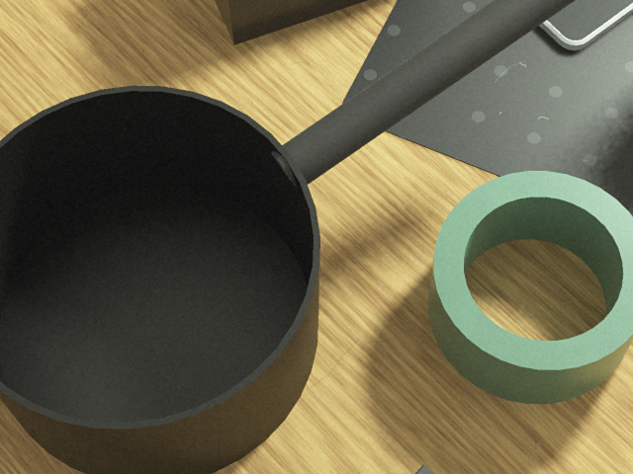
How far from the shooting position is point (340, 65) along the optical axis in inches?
30.52

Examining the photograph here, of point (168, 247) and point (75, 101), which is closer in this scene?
point (75, 101)

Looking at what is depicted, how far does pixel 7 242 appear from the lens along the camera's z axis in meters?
0.697

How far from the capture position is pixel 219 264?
0.719 metres

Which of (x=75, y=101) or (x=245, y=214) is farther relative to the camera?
(x=245, y=214)

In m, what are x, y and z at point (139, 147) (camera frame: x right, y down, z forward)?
(-0.089, -0.045, 0.704)

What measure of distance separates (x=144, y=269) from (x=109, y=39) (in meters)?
0.148

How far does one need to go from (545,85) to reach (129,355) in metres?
0.270

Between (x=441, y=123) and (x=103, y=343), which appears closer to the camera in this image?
(x=103, y=343)

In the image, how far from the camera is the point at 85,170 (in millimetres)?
709

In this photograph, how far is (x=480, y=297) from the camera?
712 millimetres

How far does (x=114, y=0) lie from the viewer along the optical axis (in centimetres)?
79.8

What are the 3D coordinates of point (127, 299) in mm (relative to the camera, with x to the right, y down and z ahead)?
(-97, 32, 711)

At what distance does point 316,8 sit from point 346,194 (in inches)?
4.46

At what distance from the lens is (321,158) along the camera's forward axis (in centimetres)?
64.4

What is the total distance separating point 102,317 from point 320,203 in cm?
12.9

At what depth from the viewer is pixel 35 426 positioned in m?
0.625
